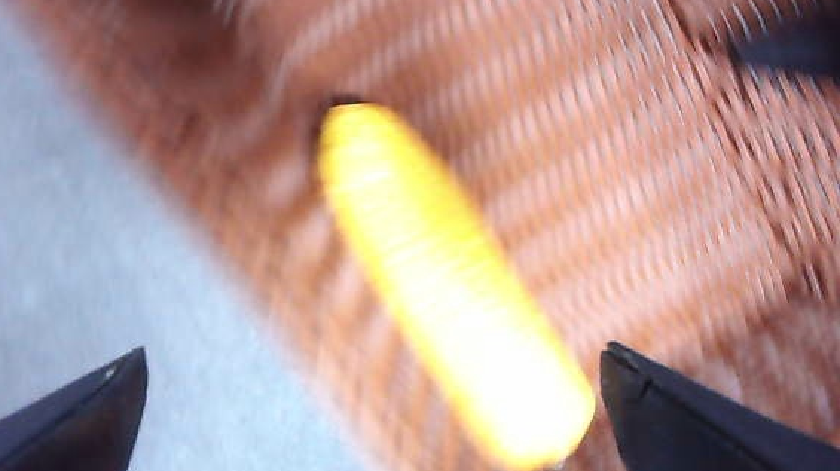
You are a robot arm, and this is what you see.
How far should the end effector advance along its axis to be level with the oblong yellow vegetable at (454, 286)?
5.4 inches

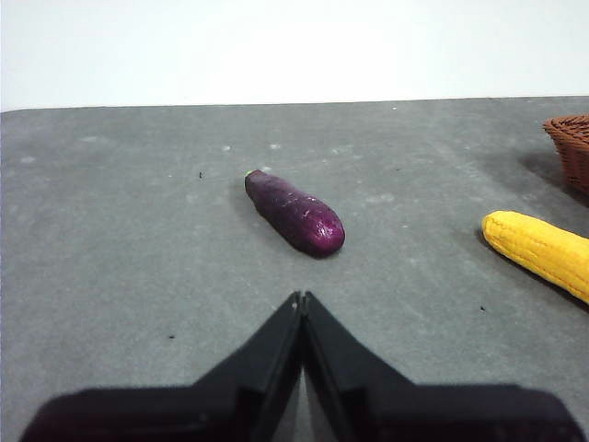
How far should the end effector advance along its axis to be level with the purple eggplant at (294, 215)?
8.4 inches

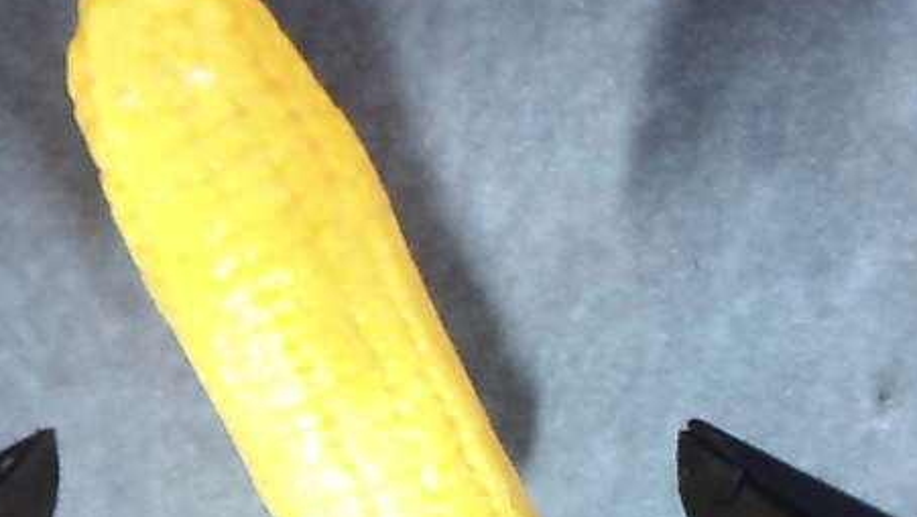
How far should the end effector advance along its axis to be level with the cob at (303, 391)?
0.2 inches

